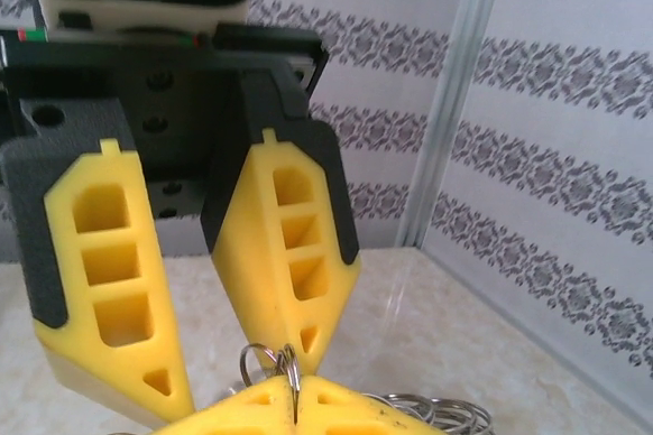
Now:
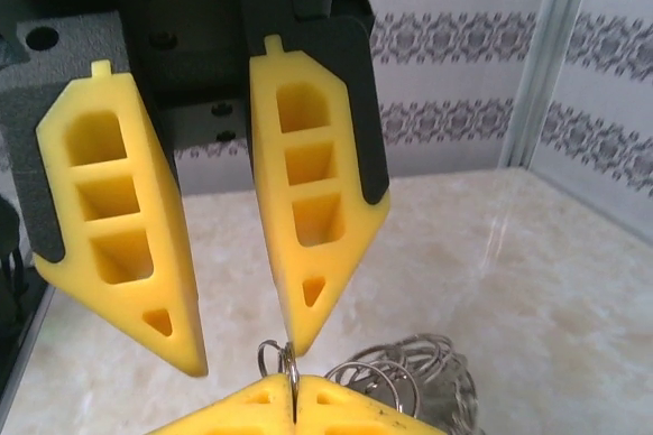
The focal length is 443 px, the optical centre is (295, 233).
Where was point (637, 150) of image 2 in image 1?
[506, 242]
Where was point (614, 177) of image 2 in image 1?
[489, 263]
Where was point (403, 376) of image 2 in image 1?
out of view
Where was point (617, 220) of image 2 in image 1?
[492, 302]
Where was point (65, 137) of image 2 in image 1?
moved
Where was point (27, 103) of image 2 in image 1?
moved
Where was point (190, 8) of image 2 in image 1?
moved
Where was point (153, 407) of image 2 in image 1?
out of view
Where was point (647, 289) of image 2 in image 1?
[513, 371]
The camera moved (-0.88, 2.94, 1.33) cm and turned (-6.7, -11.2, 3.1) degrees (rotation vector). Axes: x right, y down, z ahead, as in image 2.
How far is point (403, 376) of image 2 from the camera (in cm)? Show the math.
In image 1: out of view, so can't triangulate
Depth by eye ≈ 35.6 cm
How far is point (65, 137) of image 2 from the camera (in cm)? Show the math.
In image 1: it moved, so can't triangulate
Depth by eye ≈ 8.4 cm
